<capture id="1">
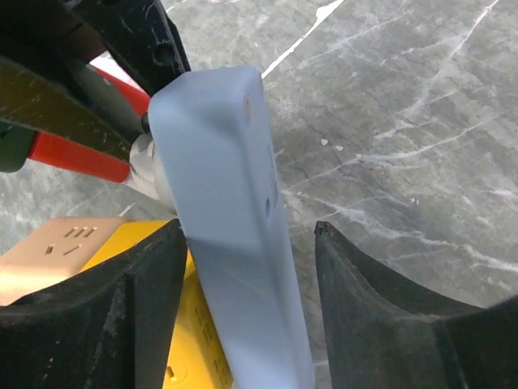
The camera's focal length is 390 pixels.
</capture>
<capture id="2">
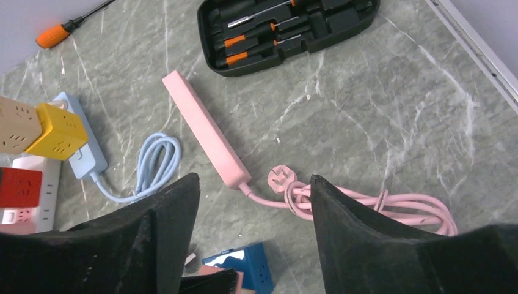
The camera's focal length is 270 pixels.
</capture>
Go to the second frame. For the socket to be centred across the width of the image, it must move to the right.
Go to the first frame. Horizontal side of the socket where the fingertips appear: right
